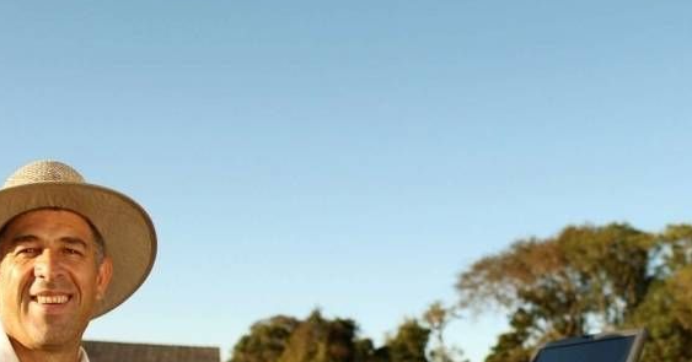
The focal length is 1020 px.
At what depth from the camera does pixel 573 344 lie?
3059mm

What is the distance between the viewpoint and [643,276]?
50.1 meters

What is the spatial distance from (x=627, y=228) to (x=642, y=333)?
166ft

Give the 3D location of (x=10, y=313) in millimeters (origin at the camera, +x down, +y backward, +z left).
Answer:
(333, -2616, 826)

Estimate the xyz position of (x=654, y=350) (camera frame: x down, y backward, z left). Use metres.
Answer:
(6.70, -39.00, -12.19)

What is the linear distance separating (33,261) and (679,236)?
2010 inches

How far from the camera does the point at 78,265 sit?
2.69 m

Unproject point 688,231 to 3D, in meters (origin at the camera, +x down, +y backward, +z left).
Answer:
(2.55, -50.59, -17.53)

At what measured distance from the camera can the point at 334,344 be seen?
6051 cm

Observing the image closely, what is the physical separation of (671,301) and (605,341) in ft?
134

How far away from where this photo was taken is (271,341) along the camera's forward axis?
65.5 m

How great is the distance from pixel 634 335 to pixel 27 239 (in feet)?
5.36

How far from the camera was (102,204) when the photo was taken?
2839 millimetres

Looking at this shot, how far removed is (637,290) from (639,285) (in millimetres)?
361

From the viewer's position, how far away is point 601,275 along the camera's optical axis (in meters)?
49.2

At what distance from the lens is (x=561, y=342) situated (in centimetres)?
309

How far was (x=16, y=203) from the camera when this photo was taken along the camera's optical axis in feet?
9.00

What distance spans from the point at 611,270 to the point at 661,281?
14.9ft
